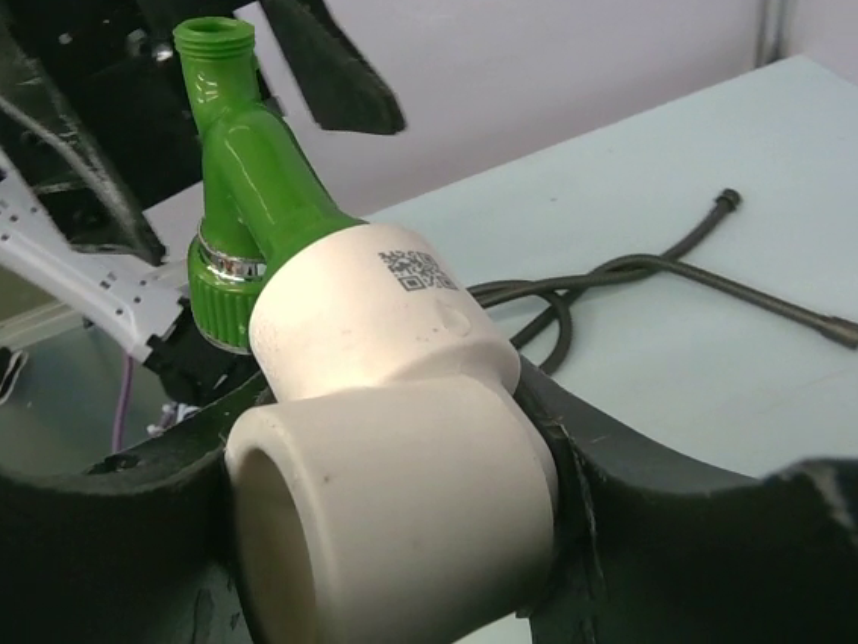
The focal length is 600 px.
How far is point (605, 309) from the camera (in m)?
0.58
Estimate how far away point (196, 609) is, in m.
0.07
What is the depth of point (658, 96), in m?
0.82
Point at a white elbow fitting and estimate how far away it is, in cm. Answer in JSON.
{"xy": [394, 481], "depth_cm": 7.3}
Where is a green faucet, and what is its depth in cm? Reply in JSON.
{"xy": [270, 208], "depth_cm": 12.1}
